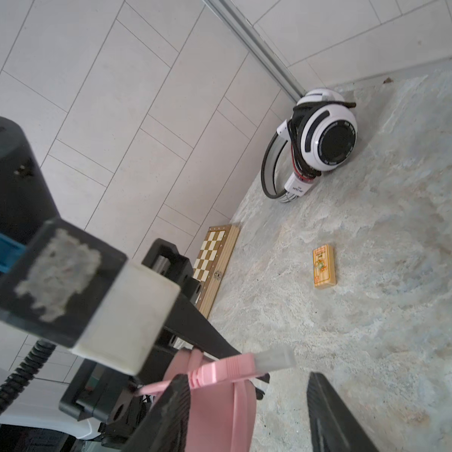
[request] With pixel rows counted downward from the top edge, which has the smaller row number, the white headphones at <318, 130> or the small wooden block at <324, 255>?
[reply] The white headphones.
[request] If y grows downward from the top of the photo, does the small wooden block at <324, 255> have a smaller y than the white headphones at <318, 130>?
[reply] No.
